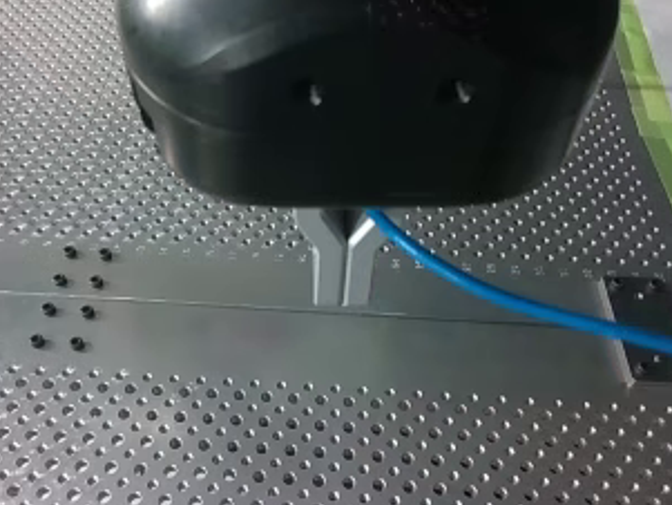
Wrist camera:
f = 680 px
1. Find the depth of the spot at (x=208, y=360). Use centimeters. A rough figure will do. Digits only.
50
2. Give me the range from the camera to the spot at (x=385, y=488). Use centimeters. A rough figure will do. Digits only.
45
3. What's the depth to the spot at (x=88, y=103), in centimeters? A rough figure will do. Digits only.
70
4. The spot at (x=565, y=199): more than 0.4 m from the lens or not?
Yes
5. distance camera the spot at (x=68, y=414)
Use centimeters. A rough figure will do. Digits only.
47
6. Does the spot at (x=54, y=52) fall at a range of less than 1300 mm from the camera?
Yes
